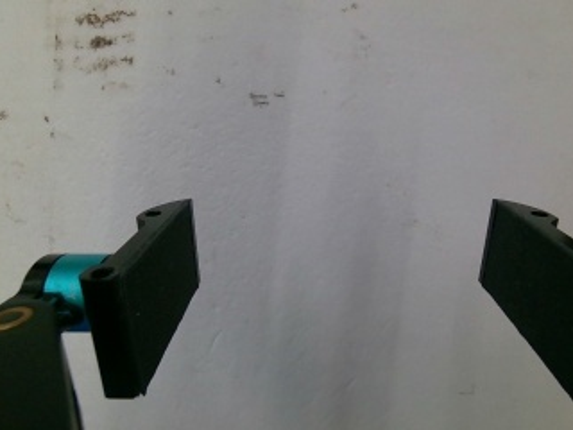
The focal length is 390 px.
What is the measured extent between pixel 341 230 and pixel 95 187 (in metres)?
0.118

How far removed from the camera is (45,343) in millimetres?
61

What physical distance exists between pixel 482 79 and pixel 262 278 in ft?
0.447

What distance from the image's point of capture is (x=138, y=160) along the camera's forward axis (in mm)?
188

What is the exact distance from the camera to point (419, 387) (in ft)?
0.579

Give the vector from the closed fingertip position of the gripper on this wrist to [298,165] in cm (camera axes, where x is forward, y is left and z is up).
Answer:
(6.8, 1.0, 3.0)

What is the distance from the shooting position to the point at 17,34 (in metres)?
0.193

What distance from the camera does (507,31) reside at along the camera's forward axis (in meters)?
0.170

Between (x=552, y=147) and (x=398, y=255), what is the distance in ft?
0.279

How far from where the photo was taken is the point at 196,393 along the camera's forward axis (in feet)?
0.612

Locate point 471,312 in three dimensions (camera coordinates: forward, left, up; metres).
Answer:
(0.174, -0.085, -0.045)

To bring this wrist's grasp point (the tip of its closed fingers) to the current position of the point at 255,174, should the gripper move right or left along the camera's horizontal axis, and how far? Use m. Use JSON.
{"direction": "left", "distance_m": 0.030}

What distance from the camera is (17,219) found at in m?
0.194

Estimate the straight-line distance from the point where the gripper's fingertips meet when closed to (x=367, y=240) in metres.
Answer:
0.069

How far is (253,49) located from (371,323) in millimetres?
139

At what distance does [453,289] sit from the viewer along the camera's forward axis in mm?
174

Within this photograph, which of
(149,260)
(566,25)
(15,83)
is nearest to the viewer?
(149,260)

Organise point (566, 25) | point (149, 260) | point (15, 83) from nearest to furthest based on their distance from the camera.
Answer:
point (149, 260) < point (566, 25) < point (15, 83)

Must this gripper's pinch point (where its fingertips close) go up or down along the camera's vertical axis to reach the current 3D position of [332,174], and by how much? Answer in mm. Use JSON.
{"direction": "up", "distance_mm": 26}

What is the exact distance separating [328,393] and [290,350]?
0.027m

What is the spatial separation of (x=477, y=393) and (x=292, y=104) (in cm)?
15.8

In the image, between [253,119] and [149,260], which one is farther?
[253,119]

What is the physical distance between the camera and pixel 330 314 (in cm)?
18.0

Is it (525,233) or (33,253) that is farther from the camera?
(33,253)

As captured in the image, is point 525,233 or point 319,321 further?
point 319,321

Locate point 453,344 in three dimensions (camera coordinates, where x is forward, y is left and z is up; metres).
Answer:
(0.175, -0.077, -0.060)

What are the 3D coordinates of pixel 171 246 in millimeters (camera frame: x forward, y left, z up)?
(93, 27, -7)
